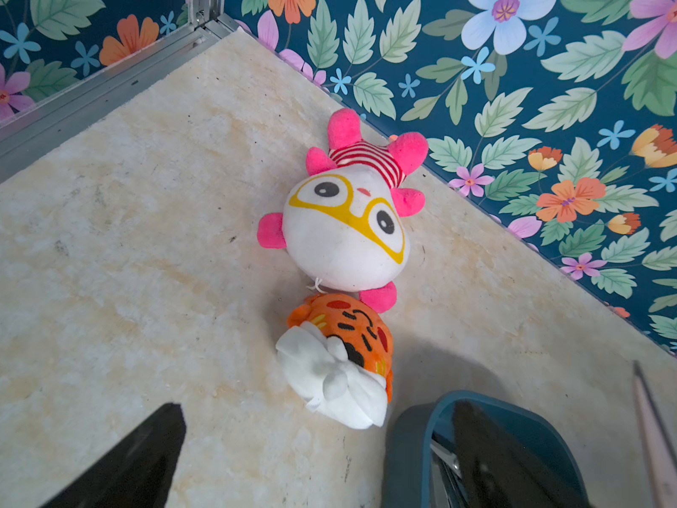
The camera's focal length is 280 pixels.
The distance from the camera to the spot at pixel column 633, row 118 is 35.4 centimetres.
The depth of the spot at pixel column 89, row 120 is 25.9 centimetres.
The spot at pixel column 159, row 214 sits 24.8 centimetres from the camera.
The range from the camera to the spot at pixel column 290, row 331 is 21.6 centimetres.
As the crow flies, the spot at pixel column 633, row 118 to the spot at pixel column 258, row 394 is 49.7 centimetres.
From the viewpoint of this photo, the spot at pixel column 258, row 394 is 22.5 centimetres away.
